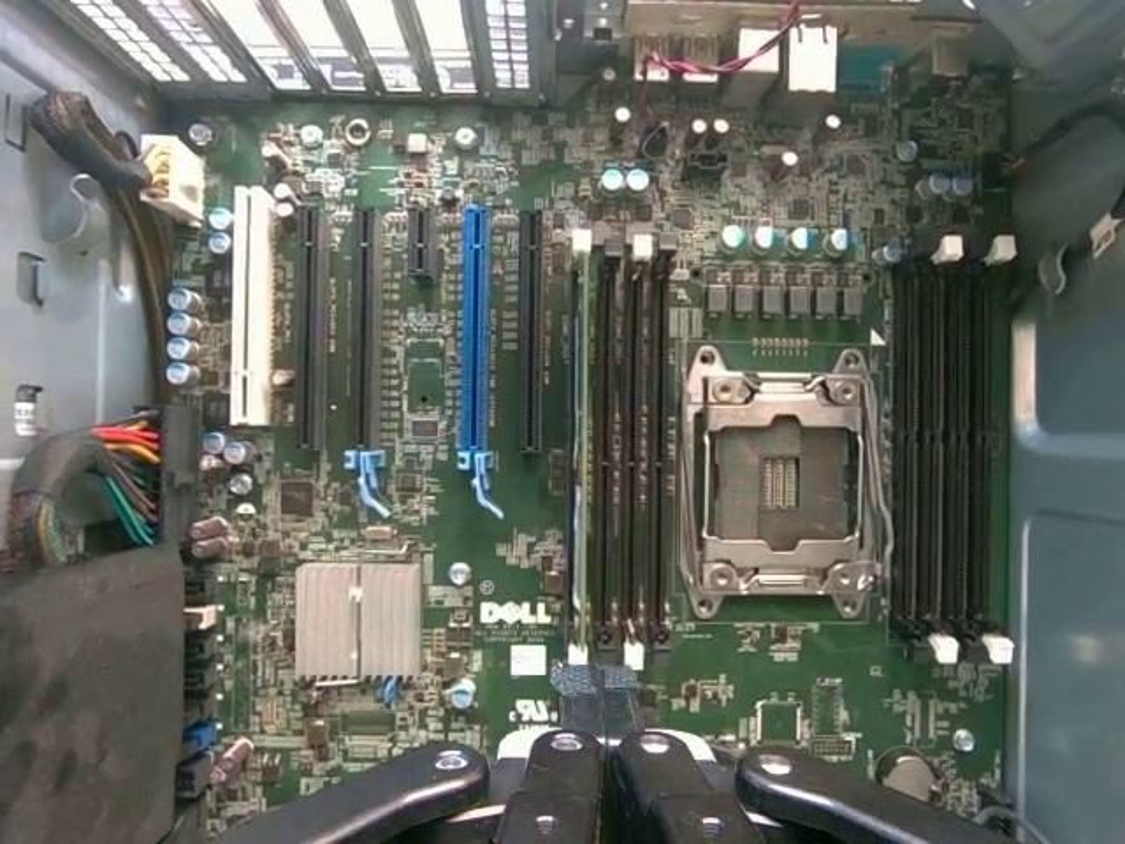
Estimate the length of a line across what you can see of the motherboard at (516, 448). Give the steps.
Actual size ≈ 30.4 cm
Opposite edges: (203, 456), (995, 437)
Apparent size = √((995 − 203)² + (456 − 437)²) = 792 px
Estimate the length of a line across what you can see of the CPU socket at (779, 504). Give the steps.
Actual size ≈ 8.5 cm
Opposite edges: (779, 373), (779, 595)
Apparent size = 595 − 373 = 222 px
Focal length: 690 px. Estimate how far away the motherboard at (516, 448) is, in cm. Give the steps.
Depth = focal length × actual size / apparent size = 690 × 30.4 / 792 = 26.5 cm
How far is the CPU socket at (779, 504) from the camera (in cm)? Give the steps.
Depth = focal length × actual size / apparent size = 690 × 8.5 / 222 = 26.4 cm
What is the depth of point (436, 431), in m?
0.266
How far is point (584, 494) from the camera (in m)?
0.254
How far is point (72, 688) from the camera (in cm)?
18.3
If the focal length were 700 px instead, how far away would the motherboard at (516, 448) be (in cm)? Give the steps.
Depth = focal length × actual size / apparent size = 700 × 30.4 / 792 = 26.9 cm
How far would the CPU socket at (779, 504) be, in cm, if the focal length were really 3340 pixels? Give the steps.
Depth = focal length × actual size / apparent size = 3340 × 8.5 / 222 = 127.9 cm
